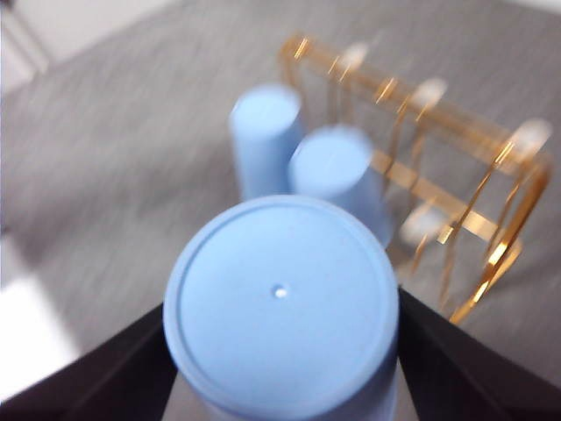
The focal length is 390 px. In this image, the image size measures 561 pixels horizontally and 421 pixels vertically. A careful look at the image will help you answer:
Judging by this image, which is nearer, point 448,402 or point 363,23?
point 448,402

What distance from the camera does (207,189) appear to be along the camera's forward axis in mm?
479

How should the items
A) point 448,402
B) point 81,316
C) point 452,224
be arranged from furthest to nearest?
point 81,316
point 452,224
point 448,402

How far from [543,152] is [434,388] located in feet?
1.379

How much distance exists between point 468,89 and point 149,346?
50.8 centimetres

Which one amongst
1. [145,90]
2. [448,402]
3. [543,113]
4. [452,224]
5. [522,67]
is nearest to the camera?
[448,402]

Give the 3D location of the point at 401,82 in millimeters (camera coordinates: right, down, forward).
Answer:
(150, -166, 522)

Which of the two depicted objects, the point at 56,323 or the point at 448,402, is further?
the point at 56,323

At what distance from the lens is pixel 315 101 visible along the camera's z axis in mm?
534

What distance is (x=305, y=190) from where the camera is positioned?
0.276 metres

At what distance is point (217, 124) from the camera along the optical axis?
54.4 cm

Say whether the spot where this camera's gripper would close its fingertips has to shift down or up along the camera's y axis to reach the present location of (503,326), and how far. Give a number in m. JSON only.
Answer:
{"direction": "down", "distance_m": 0.068}

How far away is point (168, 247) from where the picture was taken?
0.440 m

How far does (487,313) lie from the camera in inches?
13.32

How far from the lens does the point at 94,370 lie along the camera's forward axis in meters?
0.079

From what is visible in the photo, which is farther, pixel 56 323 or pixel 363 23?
pixel 363 23

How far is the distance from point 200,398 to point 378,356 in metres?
0.041

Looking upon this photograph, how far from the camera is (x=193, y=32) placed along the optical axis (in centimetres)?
69.5

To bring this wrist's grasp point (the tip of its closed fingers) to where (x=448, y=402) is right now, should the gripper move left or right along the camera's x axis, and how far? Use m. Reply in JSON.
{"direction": "right", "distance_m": 0.033}

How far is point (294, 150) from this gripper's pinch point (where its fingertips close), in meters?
0.211

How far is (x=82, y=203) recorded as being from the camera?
19.82 inches

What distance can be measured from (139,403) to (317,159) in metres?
0.213

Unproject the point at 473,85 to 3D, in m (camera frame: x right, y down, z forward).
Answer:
(0.232, -0.154, 0.495)

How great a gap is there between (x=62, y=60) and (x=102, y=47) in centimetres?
7.5

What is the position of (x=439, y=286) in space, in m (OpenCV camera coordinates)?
(0.137, 0.070, 0.359)

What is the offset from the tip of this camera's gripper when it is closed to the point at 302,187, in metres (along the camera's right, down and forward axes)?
(0.010, -0.045, 0.154)

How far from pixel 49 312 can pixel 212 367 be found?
41.3cm
